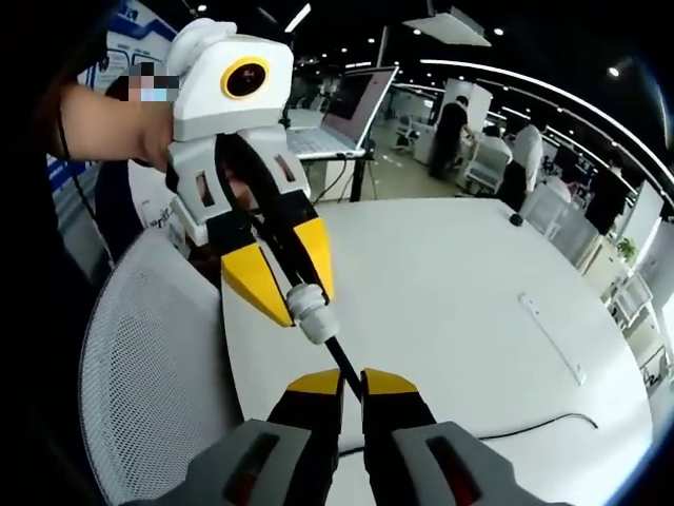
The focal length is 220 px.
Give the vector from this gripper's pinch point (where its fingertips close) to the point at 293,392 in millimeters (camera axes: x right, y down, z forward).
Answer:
(-25, -10, -50)

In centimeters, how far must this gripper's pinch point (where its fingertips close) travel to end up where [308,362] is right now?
16.7

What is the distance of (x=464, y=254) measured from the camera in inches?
19.48

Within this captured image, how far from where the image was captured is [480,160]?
7.245 feet

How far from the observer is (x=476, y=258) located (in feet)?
1.606

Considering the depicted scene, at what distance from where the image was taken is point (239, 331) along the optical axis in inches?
11.16

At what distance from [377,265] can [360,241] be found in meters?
0.074

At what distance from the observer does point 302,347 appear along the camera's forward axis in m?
0.283

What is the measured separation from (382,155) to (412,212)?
3628 millimetres

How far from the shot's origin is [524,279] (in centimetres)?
45.9

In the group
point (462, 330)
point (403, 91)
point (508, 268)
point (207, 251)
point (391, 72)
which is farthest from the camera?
point (403, 91)

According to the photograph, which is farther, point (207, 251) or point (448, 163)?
point (448, 163)

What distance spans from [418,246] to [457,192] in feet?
9.979

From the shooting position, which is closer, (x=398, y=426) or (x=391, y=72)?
(x=398, y=426)

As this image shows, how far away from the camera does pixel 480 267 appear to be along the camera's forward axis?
467 mm

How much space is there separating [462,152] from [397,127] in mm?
1580

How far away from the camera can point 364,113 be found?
45.4 cm

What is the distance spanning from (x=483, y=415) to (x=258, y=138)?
40.9cm

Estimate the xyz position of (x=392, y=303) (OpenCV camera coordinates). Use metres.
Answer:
(0.077, 0.068, 0.360)

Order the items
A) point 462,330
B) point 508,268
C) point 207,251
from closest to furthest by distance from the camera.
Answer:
1. point 462,330
2. point 508,268
3. point 207,251

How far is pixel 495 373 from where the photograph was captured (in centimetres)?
26.7

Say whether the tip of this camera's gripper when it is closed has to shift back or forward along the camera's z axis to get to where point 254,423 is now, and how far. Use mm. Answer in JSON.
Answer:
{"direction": "back", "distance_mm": 74}

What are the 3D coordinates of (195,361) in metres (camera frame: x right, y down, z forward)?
(-0.192, 0.126, 0.216)

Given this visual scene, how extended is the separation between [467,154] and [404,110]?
95.75 inches

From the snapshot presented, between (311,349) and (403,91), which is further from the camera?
(403,91)

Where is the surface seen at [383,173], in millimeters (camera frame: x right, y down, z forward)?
(542, -1262, 2980)

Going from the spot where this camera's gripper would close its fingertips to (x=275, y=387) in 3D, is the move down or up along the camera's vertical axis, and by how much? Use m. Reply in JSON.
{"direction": "down", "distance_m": 0.093}
